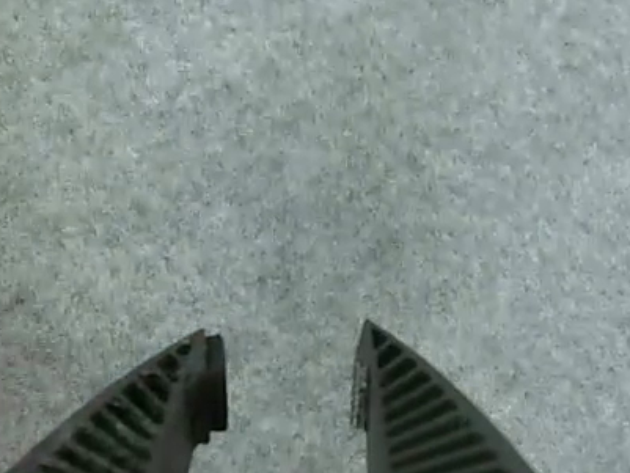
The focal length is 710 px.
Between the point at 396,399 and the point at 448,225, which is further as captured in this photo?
the point at 448,225

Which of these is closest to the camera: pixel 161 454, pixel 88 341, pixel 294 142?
pixel 161 454

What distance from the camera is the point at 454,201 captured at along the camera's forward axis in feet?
1.091

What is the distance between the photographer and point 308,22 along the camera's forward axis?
343 millimetres

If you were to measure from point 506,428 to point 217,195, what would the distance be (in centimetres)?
15.6

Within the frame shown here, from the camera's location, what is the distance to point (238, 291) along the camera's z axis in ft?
0.958

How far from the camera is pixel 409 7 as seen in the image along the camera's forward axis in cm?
36.0

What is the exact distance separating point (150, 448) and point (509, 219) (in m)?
0.265

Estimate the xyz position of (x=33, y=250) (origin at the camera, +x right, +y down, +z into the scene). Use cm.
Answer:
(-11.1, 0.6, 27.5)

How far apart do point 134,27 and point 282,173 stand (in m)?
0.093

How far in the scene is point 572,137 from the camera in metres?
0.359

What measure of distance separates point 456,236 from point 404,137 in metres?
0.052

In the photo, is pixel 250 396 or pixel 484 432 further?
pixel 250 396

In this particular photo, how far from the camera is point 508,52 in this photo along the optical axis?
0.366 meters

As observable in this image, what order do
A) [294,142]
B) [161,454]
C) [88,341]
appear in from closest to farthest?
[161,454], [88,341], [294,142]

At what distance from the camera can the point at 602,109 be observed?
0.369 metres

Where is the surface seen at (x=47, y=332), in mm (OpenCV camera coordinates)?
(-102, 37, 267)

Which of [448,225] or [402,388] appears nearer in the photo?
[402,388]

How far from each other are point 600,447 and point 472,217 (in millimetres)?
112

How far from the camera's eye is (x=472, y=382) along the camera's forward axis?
307 millimetres

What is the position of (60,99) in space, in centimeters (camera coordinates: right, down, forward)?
(-10.7, -5.8, 29.8)

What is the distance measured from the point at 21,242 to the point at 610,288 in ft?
0.851

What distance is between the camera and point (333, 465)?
0.279 m
